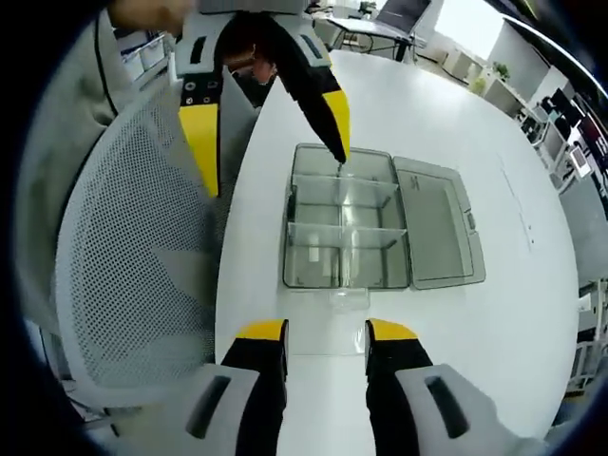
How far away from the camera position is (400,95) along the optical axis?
38.6cm

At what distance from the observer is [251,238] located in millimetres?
222

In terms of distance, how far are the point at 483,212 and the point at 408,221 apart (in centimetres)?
19.6

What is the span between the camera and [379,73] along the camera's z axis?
435 mm

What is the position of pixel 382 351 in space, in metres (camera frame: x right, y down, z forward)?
(0.027, 0.051, 0.072)

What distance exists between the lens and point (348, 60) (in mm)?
461

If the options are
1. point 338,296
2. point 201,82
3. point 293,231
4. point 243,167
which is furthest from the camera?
point 243,167

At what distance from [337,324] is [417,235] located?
0.445 ft

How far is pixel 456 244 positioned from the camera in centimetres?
21.9

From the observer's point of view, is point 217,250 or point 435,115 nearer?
point 217,250

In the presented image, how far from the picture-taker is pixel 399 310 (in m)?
0.203

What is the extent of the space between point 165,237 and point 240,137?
20.5 cm

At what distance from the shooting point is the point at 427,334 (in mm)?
192

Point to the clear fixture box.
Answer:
(347, 230)

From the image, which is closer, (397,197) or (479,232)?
(397,197)

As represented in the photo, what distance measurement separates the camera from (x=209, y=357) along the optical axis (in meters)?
0.190

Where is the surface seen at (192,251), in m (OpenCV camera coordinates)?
(-0.155, 0.025, 0.207)

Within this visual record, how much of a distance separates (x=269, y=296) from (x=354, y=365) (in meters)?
0.119
